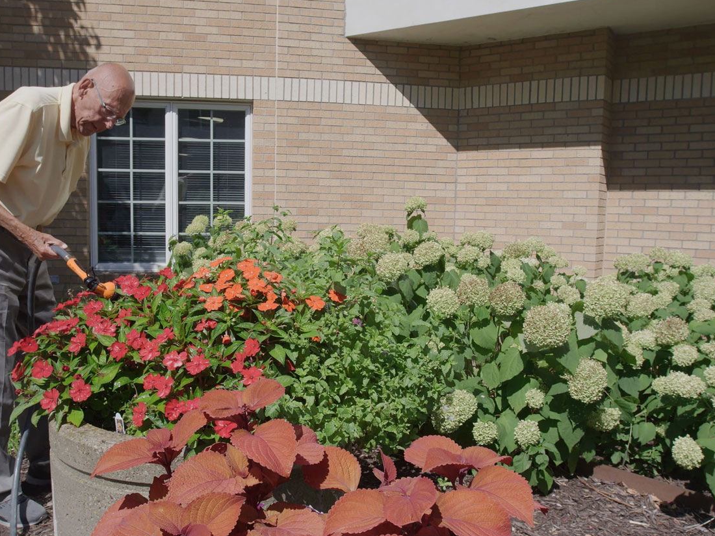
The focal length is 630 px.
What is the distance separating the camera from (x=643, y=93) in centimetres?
700

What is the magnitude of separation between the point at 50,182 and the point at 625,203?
20.4ft

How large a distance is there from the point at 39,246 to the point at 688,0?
6196 millimetres

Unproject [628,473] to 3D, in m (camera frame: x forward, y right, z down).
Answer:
(3.14, 1.32, 1.01)

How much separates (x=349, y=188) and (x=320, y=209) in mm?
423

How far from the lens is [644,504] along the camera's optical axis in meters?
2.98

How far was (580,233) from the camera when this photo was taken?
707cm

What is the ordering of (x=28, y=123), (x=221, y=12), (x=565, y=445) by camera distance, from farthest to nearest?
(x=221, y=12) > (x=565, y=445) > (x=28, y=123)

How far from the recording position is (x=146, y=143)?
7.04 m

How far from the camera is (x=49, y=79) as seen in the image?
6616 millimetres

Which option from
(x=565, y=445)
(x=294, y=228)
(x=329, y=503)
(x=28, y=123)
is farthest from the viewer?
(x=294, y=228)

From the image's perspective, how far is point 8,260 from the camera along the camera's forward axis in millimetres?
2648

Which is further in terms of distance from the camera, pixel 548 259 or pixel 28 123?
pixel 548 259

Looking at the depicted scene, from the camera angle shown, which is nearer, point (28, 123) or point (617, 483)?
point (28, 123)

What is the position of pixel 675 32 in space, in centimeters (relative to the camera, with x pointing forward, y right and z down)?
(684, 337, -251)

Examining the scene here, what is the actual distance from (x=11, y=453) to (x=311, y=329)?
2.01m

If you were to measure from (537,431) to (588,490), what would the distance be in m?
0.54

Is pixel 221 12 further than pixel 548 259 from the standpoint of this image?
Yes

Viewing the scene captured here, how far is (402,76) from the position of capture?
24.2 feet

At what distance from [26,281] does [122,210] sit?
4.48m

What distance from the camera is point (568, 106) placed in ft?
23.2

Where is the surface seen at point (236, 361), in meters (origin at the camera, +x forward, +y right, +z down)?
(2.05, -0.40, 0.31)

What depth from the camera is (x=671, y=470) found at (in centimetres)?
319
